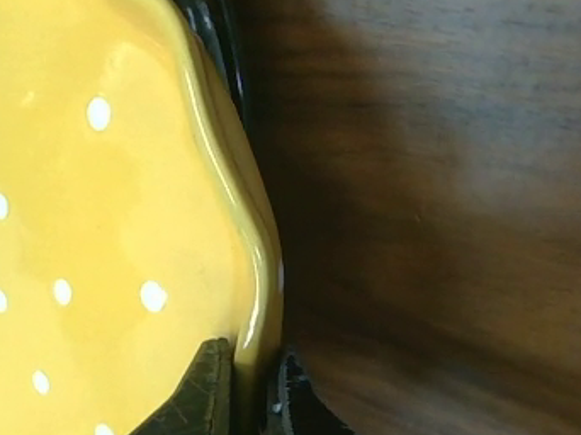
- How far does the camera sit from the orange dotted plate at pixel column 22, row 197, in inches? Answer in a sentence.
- From the viewpoint of this photo, the orange dotted plate at pixel column 22, row 197 is 7.1 inches away.
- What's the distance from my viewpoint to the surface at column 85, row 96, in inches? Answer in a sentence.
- The surface at column 85, row 96 has a depth from the camera of 6.5 inches.
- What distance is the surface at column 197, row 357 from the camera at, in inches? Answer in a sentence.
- The surface at column 197, row 357 lies at roughly 5.2 inches from the camera.
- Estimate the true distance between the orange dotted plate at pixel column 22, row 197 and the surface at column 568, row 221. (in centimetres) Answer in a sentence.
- The orange dotted plate at pixel column 22, row 197 and the surface at column 568, row 221 are 13.8 centimetres apart.
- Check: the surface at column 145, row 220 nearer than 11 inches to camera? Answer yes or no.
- yes
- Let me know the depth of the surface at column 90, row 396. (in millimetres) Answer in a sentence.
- The distance from the camera to the surface at column 90, row 396 is 174 millimetres.
